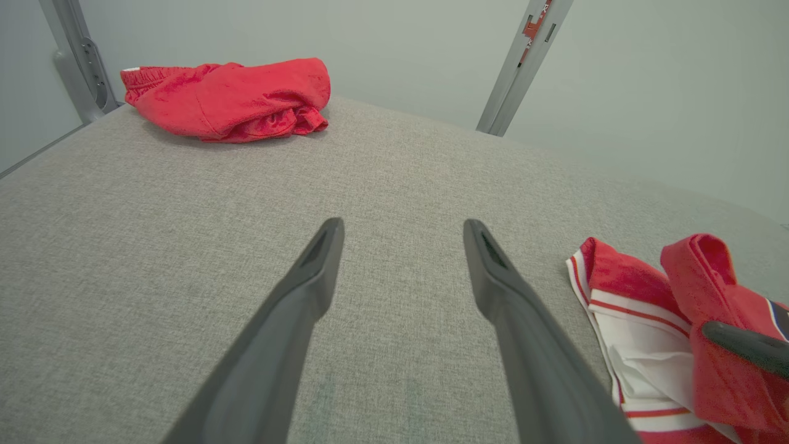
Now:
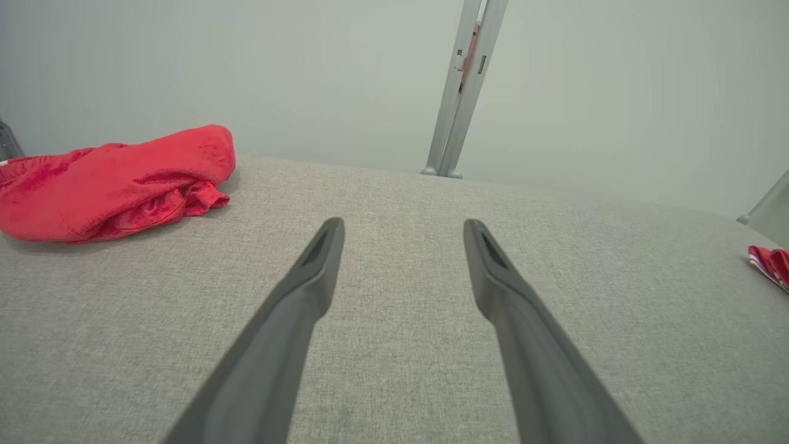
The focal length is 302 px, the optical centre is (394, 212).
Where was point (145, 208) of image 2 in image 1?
[268, 120]
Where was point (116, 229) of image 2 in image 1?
[244, 134]
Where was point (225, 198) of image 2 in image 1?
[325, 124]
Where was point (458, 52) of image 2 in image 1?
[529, 17]
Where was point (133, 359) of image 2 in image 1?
[275, 229]
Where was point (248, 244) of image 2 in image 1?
[346, 162]
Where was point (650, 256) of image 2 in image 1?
[685, 229]
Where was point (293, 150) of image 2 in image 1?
[351, 98]
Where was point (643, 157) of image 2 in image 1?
[691, 149]
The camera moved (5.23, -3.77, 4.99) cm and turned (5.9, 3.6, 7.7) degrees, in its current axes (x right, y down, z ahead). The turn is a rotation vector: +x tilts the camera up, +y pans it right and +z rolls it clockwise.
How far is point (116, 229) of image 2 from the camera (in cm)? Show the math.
Match in image 1: (244, 134)
Lens distortion: too large to triangulate
Depth ≈ 23.0 cm
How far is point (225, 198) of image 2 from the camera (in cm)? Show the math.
Match in image 1: (325, 124)
Lens distortion: small
Without the rotation = (325, 124) rotated by (-5.9, -3.6, -7.7) degrees = (297, 167)
Shift in x = 297 - 225 = 72 px
Pixels from centre = 297 - 394 = -97 px
Depth = (focal length * move right - pixels from centre * move ahead) / shift = (302 * 5.23 - (-97) * 4.99) / 72 = (1579.46 - (-484.03)) / 72 = 2063.49 / 72 = 28.7 cm
